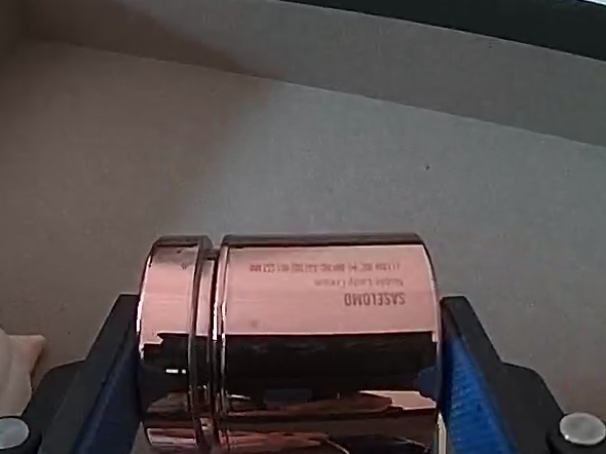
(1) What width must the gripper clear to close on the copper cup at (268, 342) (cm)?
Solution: Around 5.0 cm
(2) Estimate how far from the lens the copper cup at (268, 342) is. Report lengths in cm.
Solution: Around 10.0 cm
